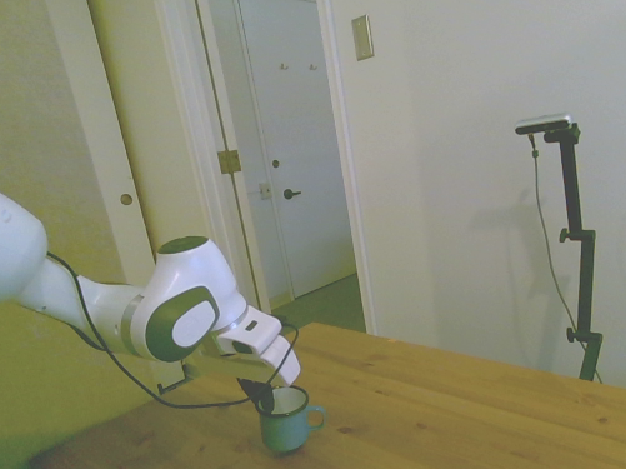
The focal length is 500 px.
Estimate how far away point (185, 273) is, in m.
0.660
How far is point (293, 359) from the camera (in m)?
0.764
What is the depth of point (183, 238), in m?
0.702
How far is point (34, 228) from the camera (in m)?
0.484
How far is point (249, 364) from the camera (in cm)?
77.4
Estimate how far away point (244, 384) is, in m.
0.834
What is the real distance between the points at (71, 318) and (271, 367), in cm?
26.9
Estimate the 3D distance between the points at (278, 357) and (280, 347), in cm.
1.6
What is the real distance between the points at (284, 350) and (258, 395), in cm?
13.9
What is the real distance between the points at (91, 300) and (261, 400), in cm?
31.4
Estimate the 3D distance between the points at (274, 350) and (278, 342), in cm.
1.6
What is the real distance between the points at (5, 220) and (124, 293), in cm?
22.3
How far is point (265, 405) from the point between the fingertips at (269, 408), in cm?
2.7
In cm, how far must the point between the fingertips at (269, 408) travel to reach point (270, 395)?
3.4
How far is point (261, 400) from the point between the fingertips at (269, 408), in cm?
3.6
